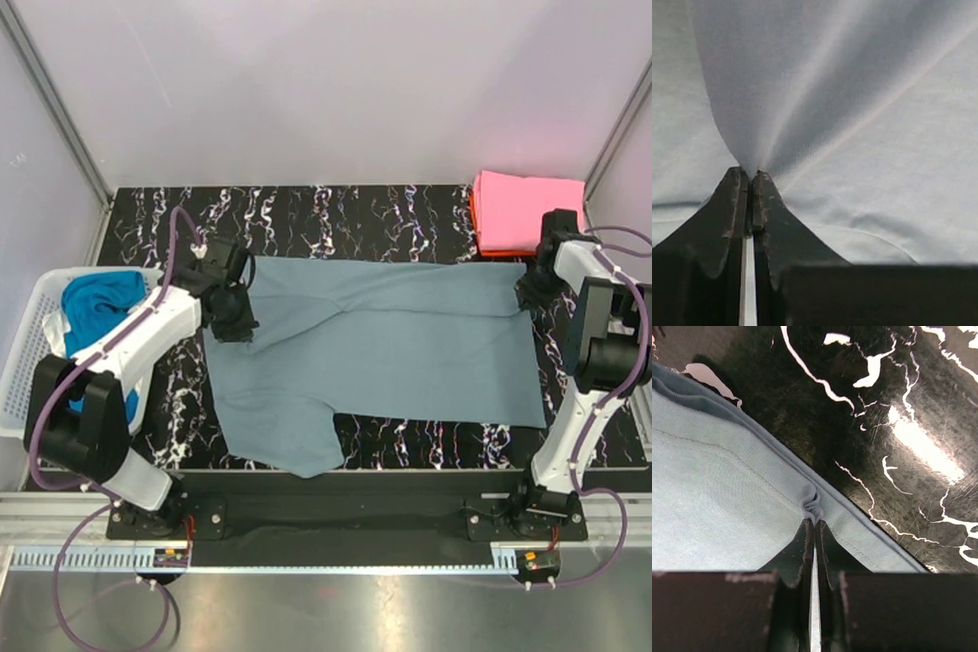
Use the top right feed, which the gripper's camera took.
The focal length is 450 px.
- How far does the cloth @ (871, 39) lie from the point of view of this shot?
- approx. 8.4 inches
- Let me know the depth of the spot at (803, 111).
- approx. 8.4 inches
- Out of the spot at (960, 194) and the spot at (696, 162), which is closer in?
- the spot at (696, 162)
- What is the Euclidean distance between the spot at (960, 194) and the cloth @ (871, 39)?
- approx. 5.3 inches
